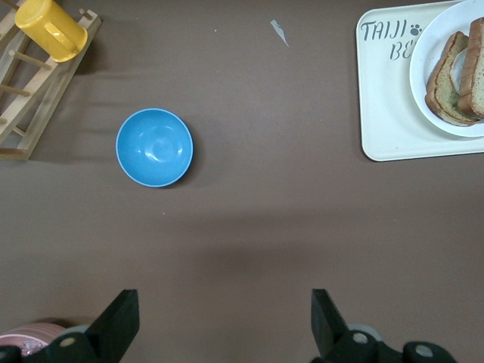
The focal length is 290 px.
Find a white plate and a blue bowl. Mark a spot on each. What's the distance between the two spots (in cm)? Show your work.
White plate: pixel (457, 18), depth ≈ 51.0 cm
Blue bowl: pixel (153, 140), depth ≈ 53.7 cm
Offset across the image ≈ 57.9 cm
Depth offset = 53.7 - 51.0 = 2.7 cm
Straight-line distance = √(offset across the image² + depth offset²) = √(57.9² + 2.7²) = 58.0 cm
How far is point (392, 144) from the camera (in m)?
0.535
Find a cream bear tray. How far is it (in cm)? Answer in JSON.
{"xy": [397, 132], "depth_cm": 53.4}
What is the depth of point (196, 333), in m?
0.587
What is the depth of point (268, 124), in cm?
54.0
